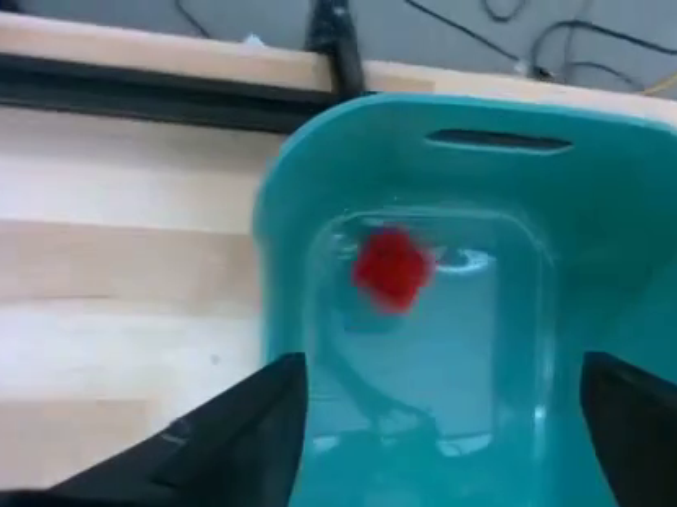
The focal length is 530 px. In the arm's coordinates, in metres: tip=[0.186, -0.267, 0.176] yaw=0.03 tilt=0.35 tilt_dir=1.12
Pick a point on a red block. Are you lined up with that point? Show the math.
Red block: at (389, 268)
Going straight down, the gripper lands at: (371, 306)
Error right in the image ≈ 0.007 m
Error up in the image ≈ 0.022 m
Image right, in the arm's axes = (cos(yaw), sin(yaw)) = (cos(0.03), sin(0.03)) = (1.000, 0.030)
Image up, in the arm's axes = (-sin(yaw), cos(yaw)) = (-0.030, 1.000)
Move = error right × image right + error up × image up = 0.007 × (1.000, 0.030) + 0.022 × (-0.030, 1.000) = (0.006, 0.022) m
Goal = tip + move = (0.186, -0.267) + (0.006, 0.022) = (0.192, -0.245) m
Distance to move = √(0.006² + 0.022²) = 0.023 m
Lined up (within 0.02 m)? 0.023 ≥ 0.02, so no
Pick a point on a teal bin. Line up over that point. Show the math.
Teal bin: at (671, 245)
Going straight down, the gripper lands at: (371, 306)
Error right in the image ≈ 0.125 m
Error up in the image ≈ 0.032 m
Image right, in the arm's axes = (cos(yaw), sin(yaw)) = (cos(0.03), sin(0.03)) = (1.000, 0.030)
Image up, in the arm's axes = (-sin(yaw), cos(yaw)) = (-0.030, 1.000)
Move = error right × image right + error up × image up = 0.125 × (1.000, 0.030) + 0.032 × (-0.030, 1.000) = (0.124, 0.036) m
Goal = tip + move = (0.186, -0.267) + (0.124, 0.036) = (0.310, -0.231) m
Distance to move = √(0.124² + 0.036²) = 0.129 m
Lined up to begin with (within 0.02 m)? 0.129 ≥ 0.02, so no
